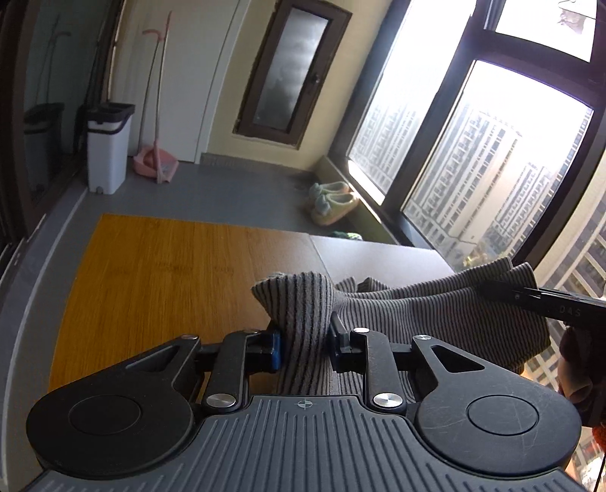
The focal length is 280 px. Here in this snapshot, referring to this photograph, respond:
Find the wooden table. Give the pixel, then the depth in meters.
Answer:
(159, 273), 0.243 meters

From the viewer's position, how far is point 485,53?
31.02 inches

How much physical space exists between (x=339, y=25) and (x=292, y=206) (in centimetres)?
119.3

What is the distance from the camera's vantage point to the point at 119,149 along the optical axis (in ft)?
3.497

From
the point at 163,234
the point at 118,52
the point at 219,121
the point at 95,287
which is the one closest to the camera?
the point at 95,287

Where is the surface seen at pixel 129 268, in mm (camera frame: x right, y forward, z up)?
(-166, 233, -15)

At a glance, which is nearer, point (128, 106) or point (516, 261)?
point (516, 261)

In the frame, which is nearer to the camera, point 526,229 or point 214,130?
point 526,229

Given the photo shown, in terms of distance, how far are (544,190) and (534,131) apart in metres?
0.221

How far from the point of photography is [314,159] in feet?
6.339

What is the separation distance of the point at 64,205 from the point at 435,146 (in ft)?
5.664

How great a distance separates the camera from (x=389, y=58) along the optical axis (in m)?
1.419

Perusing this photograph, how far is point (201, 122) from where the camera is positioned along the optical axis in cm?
150.6

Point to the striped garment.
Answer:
[398,302]

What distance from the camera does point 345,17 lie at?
1273mm

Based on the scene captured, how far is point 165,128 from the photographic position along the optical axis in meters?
1.421

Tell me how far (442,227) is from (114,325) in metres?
1.225

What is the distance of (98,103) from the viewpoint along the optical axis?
40.52 inches

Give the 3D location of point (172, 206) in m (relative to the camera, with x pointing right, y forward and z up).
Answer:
(-0.624, 1.239, 0.220)
